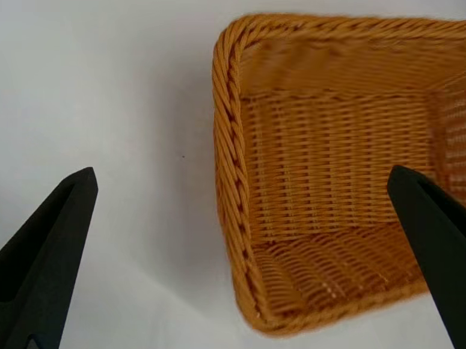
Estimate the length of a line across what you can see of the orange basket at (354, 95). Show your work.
Physical span ~ 19.2 cm
Edges: (372, 18), (382, 305)
Span in pixels = sqrt((382 - 372)**2 + (305 - 18)**2) = 287 px
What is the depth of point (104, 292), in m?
0.276
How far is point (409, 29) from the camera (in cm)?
26.2
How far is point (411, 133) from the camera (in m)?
0.368
